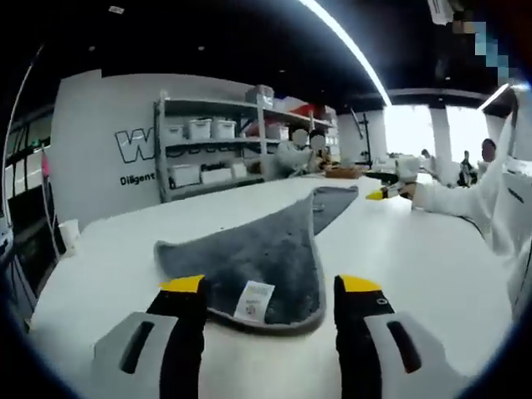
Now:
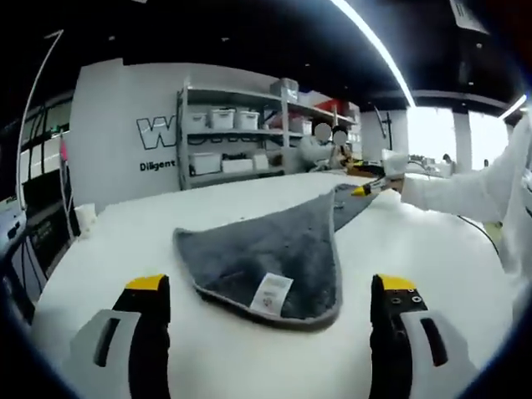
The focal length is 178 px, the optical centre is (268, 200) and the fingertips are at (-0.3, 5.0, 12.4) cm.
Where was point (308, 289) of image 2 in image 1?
[291, 294]
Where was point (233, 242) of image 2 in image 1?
[215, 253]
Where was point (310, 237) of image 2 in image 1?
[290, 242]
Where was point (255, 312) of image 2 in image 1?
[239, 320]
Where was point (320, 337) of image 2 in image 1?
[306, 341]
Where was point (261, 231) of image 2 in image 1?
[241, 240]
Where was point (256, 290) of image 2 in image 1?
[238, 299]
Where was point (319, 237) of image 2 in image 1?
[299, 242]
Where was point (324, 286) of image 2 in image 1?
[307, 291]
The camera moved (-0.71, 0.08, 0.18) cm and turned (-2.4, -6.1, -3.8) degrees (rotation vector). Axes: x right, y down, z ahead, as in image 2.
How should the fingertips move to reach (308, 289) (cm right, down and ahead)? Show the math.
Same point in image 1: (291, 294)
Lens distortion: too large to triangulate
Depth by eye ≈ 17.0 cm
Right of the camera ≈ 4.2 cm
Down from the camera ≈ 9.5 cm
Offset = (right, down, depth) - fingertips = (4.2, 9.5, 17.0) - (-0.3, 5.0, 12.4) = (4.5, 4.5, 4.6) cm
Is that point where the fingertips would close? no
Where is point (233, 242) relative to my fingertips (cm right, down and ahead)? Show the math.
Same point in image 1: (215, 253)
Lens distortion: small
With the camera's turn undone = (215, 253) rotated by (2.4, 6.1, 3.8) degrees = (233, 241)
Parallax in y = 241 - 242 = -1 px, too small to triangulate
Depth by eye ≈ 27.5 cm
Right of the camera ≈ -5.6 cm
Down from the camera ≈ 6.9 cm
Offset = (right, down, depth) - fingertips = (-5.6, 6.9, 27.5) - (-0.3, 5.0, 12.4) = (-5.3, 1.9, 15.1) cm
Is that point where the fingertips would close? no
